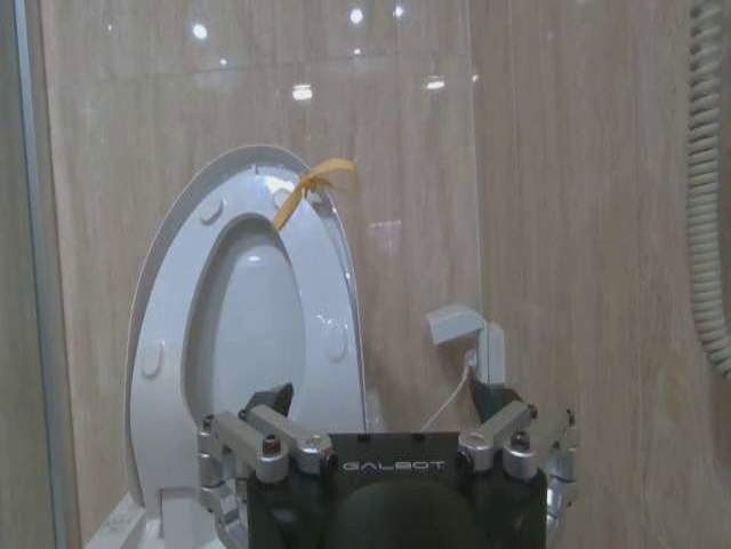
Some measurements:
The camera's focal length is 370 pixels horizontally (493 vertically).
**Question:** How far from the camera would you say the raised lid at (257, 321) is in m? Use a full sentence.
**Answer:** The depth of the raised lid at (257, 321) is 0.668 meters.

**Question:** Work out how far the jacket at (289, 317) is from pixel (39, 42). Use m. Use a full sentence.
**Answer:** I can't tell, because I don't see any jacket.

